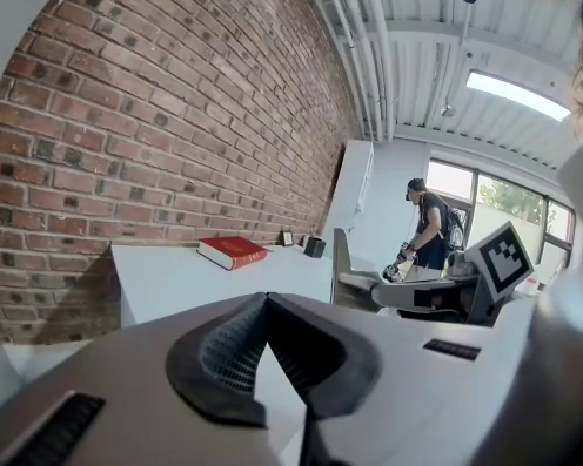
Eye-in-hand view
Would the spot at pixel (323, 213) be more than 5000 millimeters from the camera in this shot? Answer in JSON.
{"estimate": false}

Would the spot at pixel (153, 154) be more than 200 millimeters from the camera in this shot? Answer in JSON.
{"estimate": true}

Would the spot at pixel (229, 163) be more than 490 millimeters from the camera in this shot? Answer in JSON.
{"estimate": true}

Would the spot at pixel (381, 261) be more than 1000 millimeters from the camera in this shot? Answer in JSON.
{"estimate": true}

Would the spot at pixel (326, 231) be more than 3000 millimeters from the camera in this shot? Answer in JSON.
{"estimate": false}

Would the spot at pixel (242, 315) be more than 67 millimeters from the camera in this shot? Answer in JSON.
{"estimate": true}

